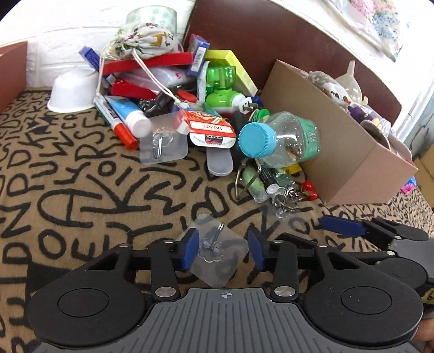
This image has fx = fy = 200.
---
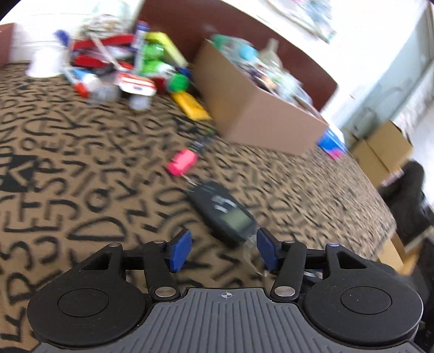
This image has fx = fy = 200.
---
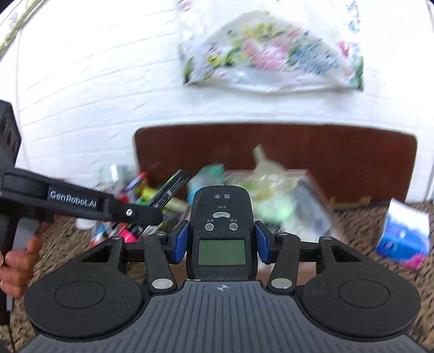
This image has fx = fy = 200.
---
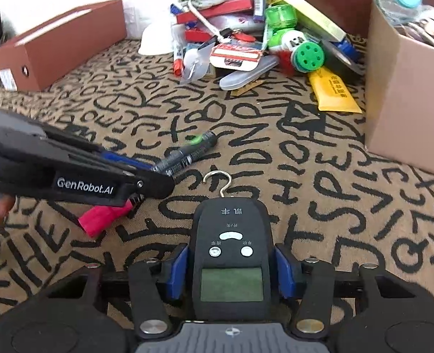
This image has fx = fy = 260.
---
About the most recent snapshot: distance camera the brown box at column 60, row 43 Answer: 41.1 centimetres
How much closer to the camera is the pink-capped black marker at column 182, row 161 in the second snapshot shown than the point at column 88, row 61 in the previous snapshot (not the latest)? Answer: 18.5 centimetres
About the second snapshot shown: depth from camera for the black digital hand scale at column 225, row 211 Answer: 22.6 centimetres
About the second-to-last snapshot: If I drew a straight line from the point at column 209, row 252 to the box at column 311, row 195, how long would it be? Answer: 29.1 centimetres
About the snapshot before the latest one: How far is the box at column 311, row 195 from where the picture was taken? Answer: 34.8 centimetres
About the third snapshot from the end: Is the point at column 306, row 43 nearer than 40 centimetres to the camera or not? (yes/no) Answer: No
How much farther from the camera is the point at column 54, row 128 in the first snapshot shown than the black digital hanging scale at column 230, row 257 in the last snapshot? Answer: 7.2 centimetres
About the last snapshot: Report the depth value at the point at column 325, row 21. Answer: 35.0 centimetres
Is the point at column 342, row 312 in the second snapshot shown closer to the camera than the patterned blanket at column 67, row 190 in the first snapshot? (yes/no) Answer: Yes
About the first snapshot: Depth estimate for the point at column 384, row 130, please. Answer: 26.0 centimetres
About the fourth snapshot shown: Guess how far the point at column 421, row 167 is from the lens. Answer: 20.6 centimetres
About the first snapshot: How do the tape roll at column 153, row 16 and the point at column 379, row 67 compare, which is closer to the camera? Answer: The tape roll at column 153, row 16
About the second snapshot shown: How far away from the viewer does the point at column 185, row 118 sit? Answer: 36.0 centimetres
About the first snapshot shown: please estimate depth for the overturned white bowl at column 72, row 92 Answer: 21.9 centimetres
